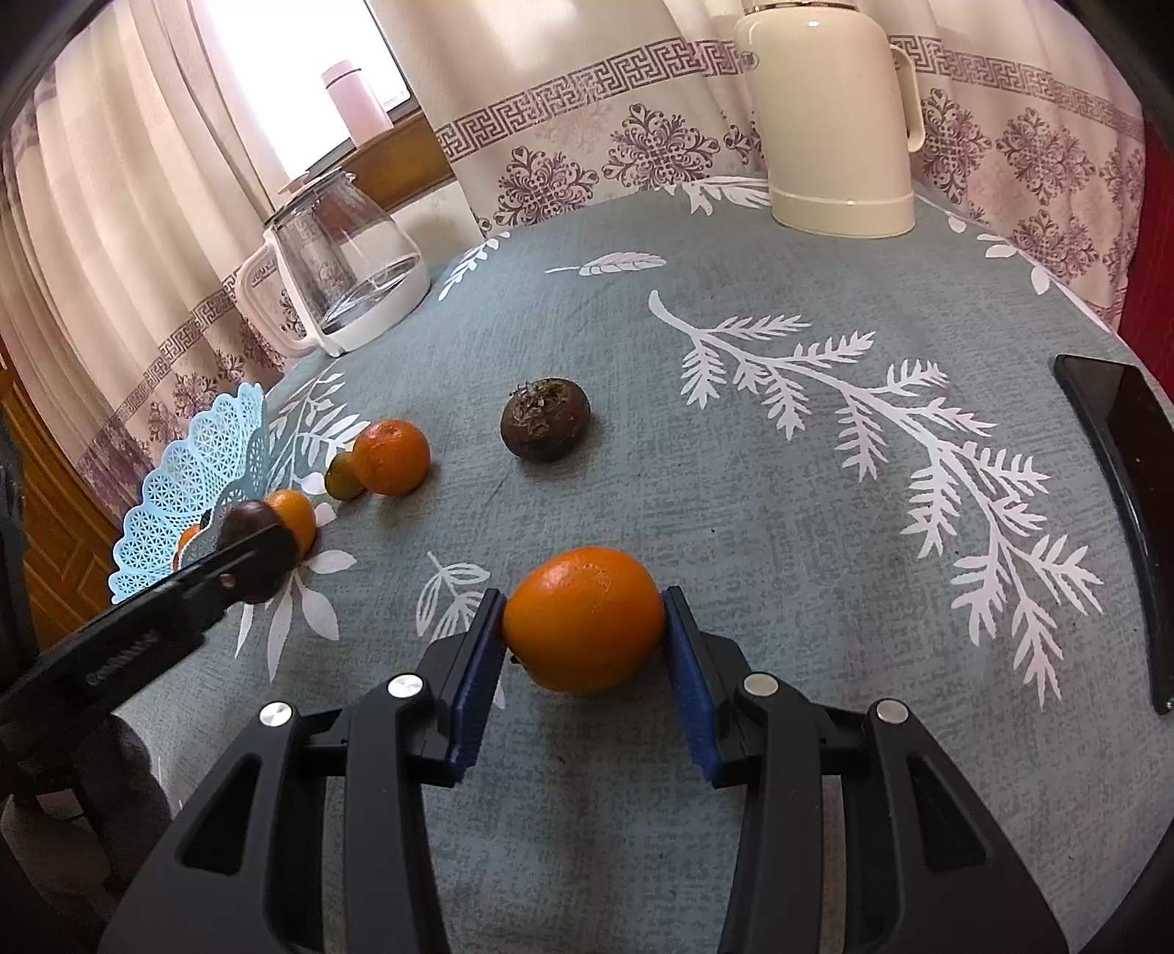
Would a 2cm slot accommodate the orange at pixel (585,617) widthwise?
Nope.
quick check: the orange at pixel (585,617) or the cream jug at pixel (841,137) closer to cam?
The nearer one is the orange.
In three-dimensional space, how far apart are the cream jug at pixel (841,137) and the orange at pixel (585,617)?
Roughly 33.2cm in a straight line.
